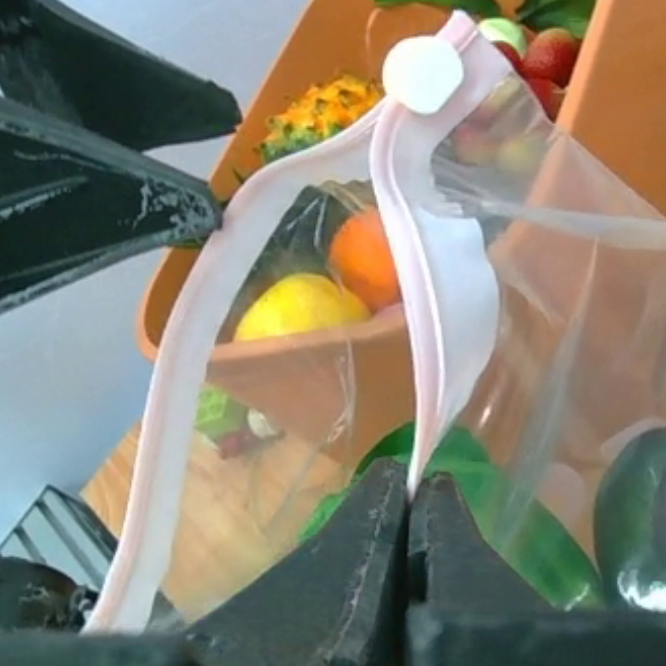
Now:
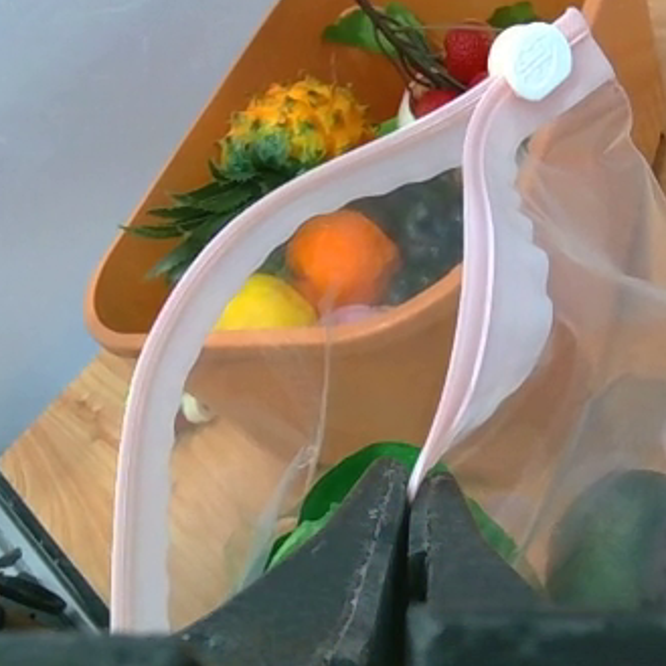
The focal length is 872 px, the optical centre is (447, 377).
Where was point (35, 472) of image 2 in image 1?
[117, 499]
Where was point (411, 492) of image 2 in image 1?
on the gripper
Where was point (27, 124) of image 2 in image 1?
hidden
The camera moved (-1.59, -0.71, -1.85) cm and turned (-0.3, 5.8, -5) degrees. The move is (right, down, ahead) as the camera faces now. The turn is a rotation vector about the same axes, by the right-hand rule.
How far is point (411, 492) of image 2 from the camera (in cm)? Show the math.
Match in image 1: it moves with the camera, so can't triangulate
Estimated depth ≈ 13.1 cm
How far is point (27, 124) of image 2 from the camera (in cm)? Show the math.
Match in image 1: hidden, so can't triangulate
Estimated depth ≈ 73.0 cm
